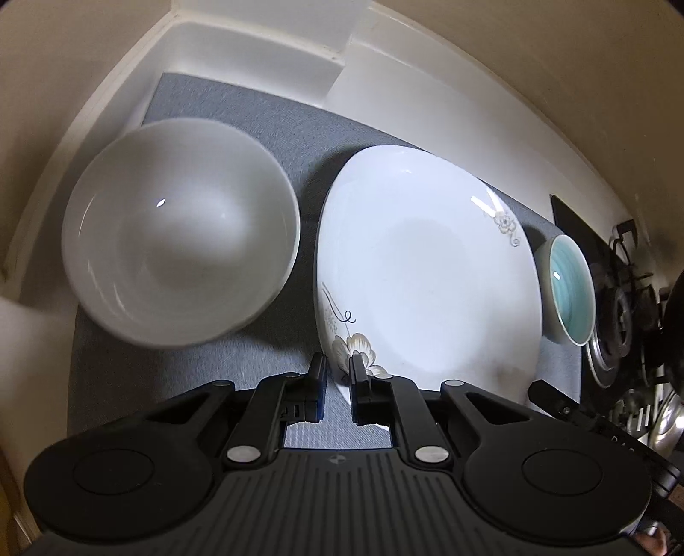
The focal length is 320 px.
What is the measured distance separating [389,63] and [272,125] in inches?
7.67

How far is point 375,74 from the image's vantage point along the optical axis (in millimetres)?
284

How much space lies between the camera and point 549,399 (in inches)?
7.38

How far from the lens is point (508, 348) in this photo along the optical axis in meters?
0.236

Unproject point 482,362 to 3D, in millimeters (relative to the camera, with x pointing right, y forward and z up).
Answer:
(113, 230, -59)

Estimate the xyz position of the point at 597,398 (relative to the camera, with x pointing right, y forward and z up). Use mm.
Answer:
(389, 341, -167)

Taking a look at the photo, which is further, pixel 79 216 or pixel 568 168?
pixel 568 168

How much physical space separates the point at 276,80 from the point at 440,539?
28.0 centimetres

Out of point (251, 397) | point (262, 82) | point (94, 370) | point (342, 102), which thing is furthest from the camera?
point (342, 102)

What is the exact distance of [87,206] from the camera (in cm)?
11.2

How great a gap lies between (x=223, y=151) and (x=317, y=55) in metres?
0.128

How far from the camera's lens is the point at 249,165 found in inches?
5.95

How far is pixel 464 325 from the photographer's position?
23.3cm

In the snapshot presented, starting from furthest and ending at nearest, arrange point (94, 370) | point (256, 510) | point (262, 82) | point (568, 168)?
1. point (568, 168)
2. point (262, 82)
3. point (94, 370)
4. point (256, 510)

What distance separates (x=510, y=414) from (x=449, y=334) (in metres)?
0.157

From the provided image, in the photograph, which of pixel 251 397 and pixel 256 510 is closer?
pixel 256 510

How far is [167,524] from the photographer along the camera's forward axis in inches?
1.46

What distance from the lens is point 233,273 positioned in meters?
0.164

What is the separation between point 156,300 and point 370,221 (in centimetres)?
13.8

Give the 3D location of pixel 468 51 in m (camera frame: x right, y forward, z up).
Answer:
(0.155, 0.283, 0.283)

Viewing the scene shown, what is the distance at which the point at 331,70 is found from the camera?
21.3cm

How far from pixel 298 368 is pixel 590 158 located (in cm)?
55.0

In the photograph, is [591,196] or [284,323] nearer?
[284,323]
